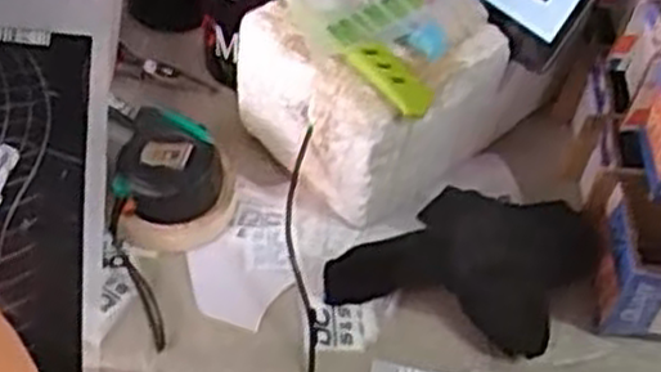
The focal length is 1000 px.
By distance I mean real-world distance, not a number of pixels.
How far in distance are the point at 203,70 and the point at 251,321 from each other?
239mm

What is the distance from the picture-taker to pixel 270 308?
0.66 m

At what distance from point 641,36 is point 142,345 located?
0.39 meters

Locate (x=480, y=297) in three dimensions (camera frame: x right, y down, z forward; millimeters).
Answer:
(98, 73, 657)

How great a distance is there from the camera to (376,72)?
2.180 feet

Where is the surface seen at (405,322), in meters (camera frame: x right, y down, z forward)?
(0.050, 0.091, 0.669)

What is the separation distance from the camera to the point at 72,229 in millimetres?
673

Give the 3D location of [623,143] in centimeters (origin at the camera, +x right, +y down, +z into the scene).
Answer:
(20.3, -3.0, 70.2)

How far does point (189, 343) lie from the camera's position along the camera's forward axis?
2.109 ft

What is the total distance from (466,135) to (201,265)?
218 millimetres

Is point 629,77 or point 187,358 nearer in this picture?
point 187,358

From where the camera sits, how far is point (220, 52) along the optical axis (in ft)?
2.61

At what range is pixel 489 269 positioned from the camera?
0.66m

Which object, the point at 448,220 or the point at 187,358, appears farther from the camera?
the point at 448,220

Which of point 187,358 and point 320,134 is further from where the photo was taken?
point 320,134

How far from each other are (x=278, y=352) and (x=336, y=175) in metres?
0.14

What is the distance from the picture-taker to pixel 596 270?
2.210 feet

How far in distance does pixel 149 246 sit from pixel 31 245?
0.08 metres

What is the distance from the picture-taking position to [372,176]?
67.7 cm

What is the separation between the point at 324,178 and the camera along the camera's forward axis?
0.71 m

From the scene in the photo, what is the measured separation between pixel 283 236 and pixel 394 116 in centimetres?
12.4
